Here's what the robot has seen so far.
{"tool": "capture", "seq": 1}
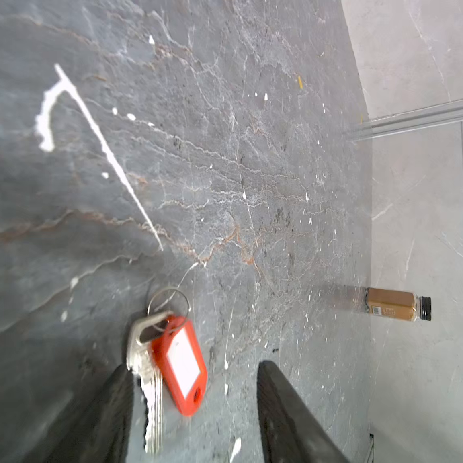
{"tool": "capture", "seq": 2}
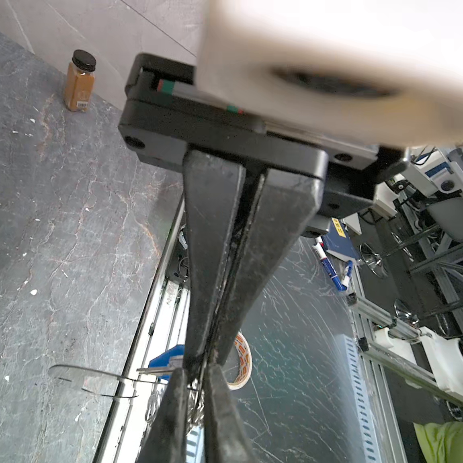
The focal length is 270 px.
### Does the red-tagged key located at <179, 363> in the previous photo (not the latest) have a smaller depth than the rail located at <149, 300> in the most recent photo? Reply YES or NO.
YES.

